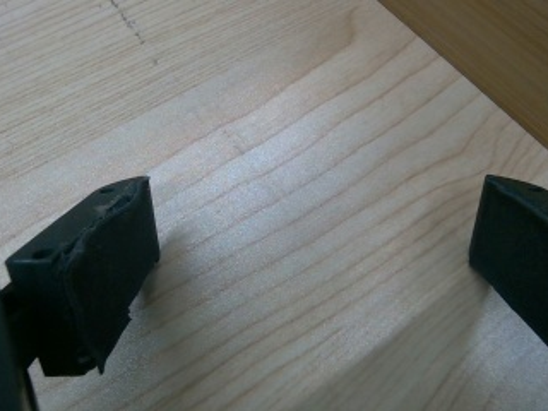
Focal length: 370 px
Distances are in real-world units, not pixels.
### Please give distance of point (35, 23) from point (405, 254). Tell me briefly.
My estimate is 14.8 cm.

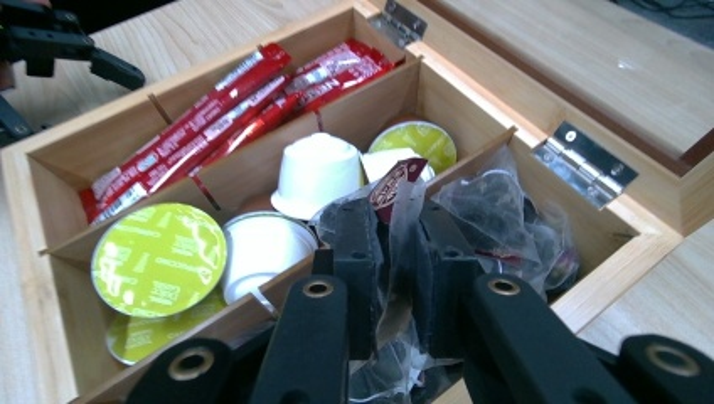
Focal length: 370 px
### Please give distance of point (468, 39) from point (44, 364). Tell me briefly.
My estimate is 23.4 cm.

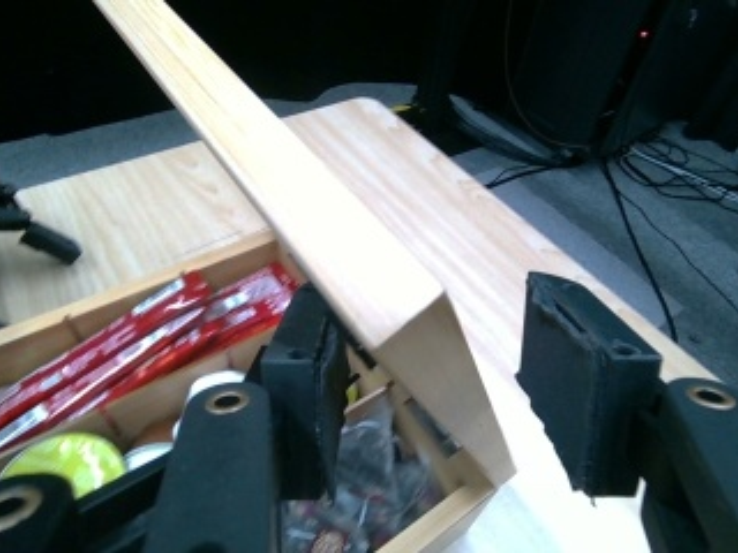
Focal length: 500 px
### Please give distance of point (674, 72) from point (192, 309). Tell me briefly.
My estimate is 177.8 cm.

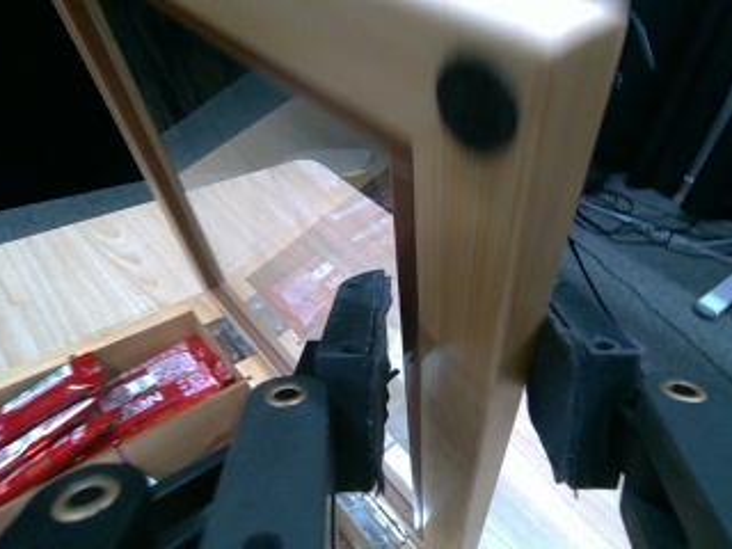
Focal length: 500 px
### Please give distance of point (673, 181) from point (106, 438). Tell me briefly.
My estimate is 217.6 cm.

